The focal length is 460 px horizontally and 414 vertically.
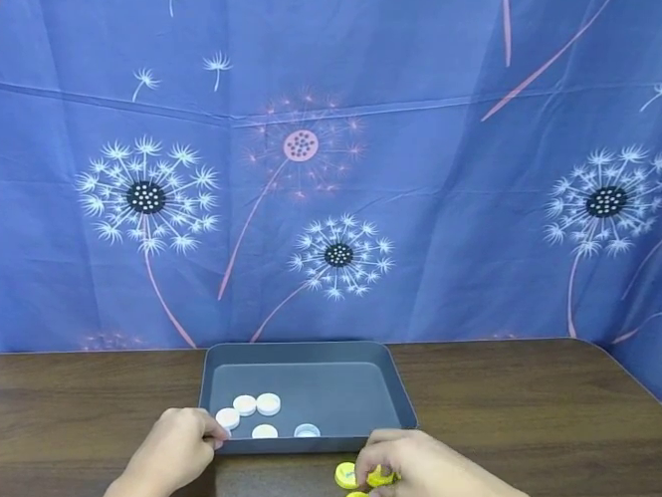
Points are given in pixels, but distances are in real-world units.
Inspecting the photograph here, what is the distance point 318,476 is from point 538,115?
55.4cm

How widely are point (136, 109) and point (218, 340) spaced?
395 mm

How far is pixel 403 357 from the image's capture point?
2.469ft

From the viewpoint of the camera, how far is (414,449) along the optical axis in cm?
42.7

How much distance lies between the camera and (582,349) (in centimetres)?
81.0

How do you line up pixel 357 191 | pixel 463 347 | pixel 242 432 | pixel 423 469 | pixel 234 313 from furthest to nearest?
pixel 463 347 → pixel 234 313 → pixel 357 191 → pixel 242 432 → pixel 423 469

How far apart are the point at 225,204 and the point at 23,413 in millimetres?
422

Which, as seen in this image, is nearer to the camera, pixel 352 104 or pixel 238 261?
pixel 352 104

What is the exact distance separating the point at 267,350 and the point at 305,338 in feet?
0.24

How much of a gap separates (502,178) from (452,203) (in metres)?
0.07

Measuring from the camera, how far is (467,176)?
64.6cm

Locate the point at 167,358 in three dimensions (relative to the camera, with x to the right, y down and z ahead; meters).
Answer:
(-0.254, 0.190, 0.681)

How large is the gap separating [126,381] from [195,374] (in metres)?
0.10

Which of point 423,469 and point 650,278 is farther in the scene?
point 650,278

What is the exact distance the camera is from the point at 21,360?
656 mm

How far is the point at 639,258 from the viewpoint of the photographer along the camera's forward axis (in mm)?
784

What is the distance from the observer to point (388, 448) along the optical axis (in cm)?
44.0

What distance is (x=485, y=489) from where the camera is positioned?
0.39 meters

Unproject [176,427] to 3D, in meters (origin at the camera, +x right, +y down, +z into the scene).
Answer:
(-0.154, 0.199, 0.435)

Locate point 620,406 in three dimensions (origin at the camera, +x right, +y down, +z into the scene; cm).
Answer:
(39.6, 24.5, 69.4)

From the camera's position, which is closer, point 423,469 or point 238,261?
point 423,469

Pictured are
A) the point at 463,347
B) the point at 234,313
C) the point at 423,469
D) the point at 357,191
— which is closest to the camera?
the point at 423,469

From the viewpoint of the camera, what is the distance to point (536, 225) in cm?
72.0
